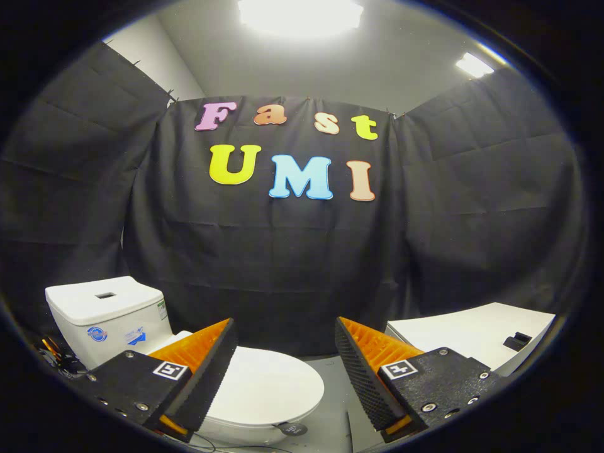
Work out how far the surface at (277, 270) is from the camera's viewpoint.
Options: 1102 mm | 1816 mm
1102 mm
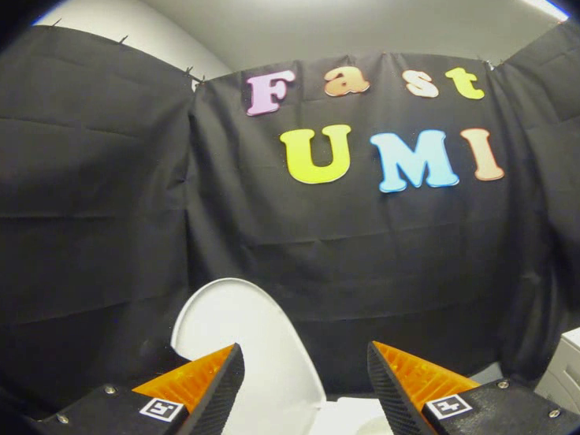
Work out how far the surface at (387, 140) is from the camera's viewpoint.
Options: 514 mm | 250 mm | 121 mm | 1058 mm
1058 mm
